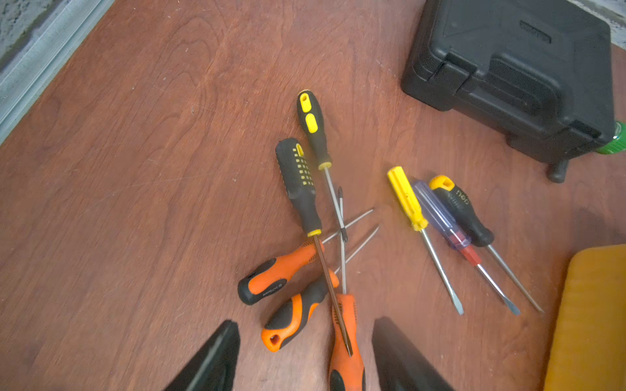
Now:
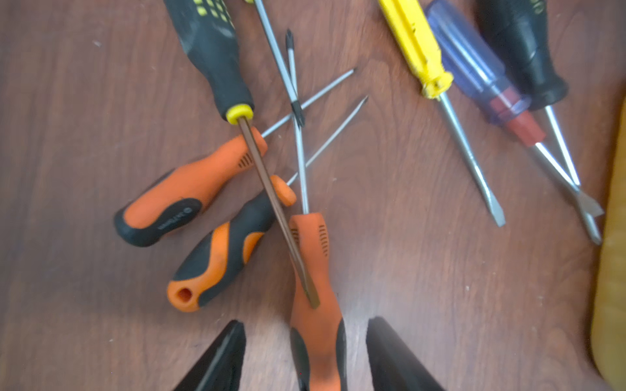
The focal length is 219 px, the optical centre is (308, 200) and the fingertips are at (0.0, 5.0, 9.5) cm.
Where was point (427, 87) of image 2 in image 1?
[414, 225]
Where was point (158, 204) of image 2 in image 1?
[268, 280]
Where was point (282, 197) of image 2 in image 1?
[332, 283]
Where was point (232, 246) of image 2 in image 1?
[304, 311]
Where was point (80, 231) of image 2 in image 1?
[203, 290]
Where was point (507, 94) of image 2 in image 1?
[458, 235]
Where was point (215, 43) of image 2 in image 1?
[308, 197]
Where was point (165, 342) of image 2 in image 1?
[243, 375]
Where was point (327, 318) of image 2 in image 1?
[357, 364]
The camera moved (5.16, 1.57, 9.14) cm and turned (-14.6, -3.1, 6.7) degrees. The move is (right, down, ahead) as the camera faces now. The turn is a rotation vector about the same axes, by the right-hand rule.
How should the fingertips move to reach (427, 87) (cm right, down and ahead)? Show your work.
Same point in image 1: (414, 225)
Lens distortion: small, but non-square pixels can throw off triangulation
Estimated depth ≈ 13.2 cm
Right of the camera ≈ 7.2 cm
Down from the camera ≈ -6.4 cm
From the fingertips = (right, down, depth) − fingertips = (7.2, -6.4, 13.2) − (0.0, 5.0, 9.5) = (7.2, -11.4, 3.7) cm
Would closing now pinch that exact spot? no
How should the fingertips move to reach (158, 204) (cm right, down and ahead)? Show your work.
Same point in image 1: (268, 280)
Lens distortion: small
Corrected for the turn = (268, 280) rotated by (14.6, 3.1, -6.7) degrees = (288, 224)
Shift in x = 288 − 158 = 130 px
Pixels from centre = 288 − 308 = -20 px
Depth = (focal length × move right − pixels from centre × move ahead) ÷ shift = (219 × 5.16 − (-20) × 9.14) ÷ 130 = (1130.04 − (-182.8)) ÷ 130 = 1312.84 ÷ 130 = 10.1 cm
Right of the camera = (x − centre x) × depth ÷ focal length = (158 − 308) × 10.1 ÷ 219 = -6.9 cm
Down from the camera = (y − centre y) × depth ÷ focal length = (204 − 200) × 10.1 ÷ 219 = 0.2 cm
From the fingertips = (right, down, depth) − fingertips = (-6.9, 0.2, 10.1) − (0.0, 5.0, 9.5) = (-6.9, -4.8, 0.6) cm
Would closing now pinch that exact spot? no
